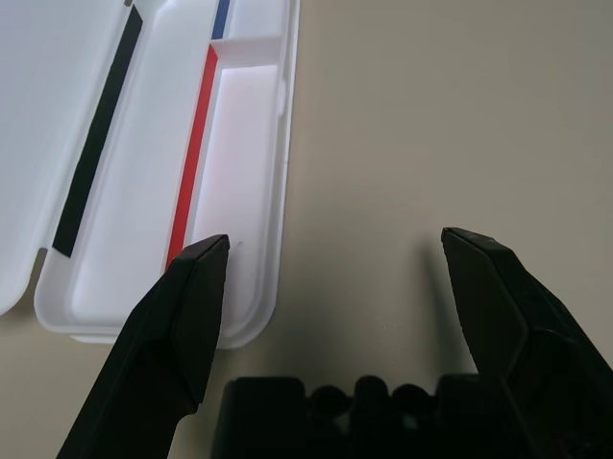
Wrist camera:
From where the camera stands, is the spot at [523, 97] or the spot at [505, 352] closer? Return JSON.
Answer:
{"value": "spot at [505, 352]"}
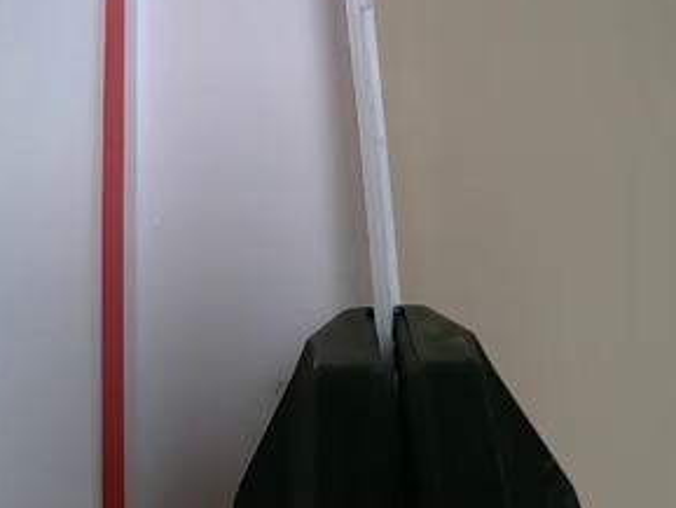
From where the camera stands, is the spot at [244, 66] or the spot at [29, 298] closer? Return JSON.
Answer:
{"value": "spot at [29, 298]"}
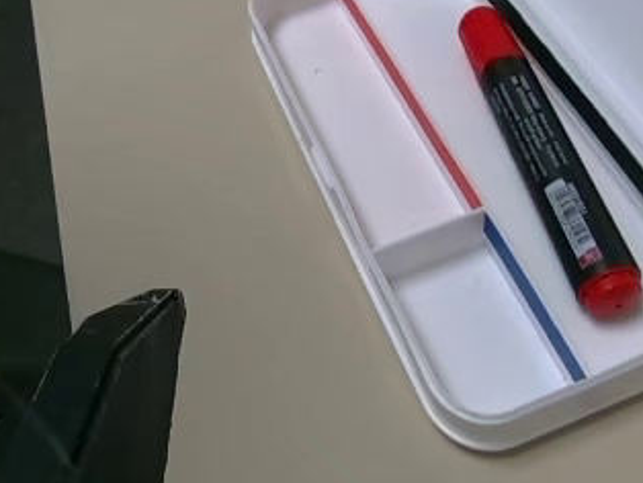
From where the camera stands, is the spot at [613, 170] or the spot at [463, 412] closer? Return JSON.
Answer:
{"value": "spot at [463, 412]"}
